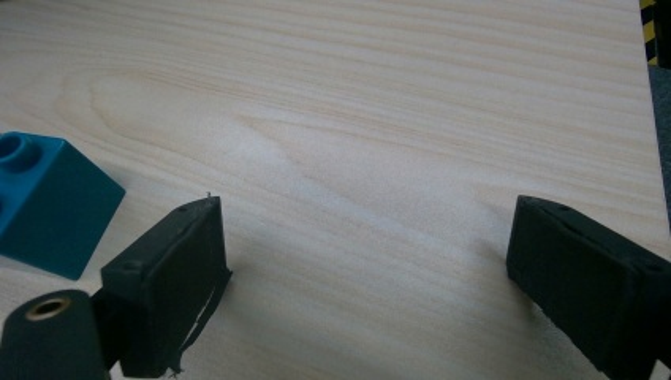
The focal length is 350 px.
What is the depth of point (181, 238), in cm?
6.7
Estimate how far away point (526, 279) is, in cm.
8.7
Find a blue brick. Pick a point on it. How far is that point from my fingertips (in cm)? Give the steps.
Where the fingertips would meet: pixel (362, 209), depth ≈ 11.2 cm
Blue brick: pixel (48, 197), depth ≈ 8.8 cm
Forward = object depth - fingertip depth = 8.8 - 11.2 = -2.4 cm
Right of the fingertips ≈ -8.3 cm
Down from the fingertips ≈ -0.5 cm
Distance = √(forward² + right² + down²) = √((-2.4)² + (-8.3)² + (-0.5)²) = 8.7 cm
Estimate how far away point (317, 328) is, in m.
0.094
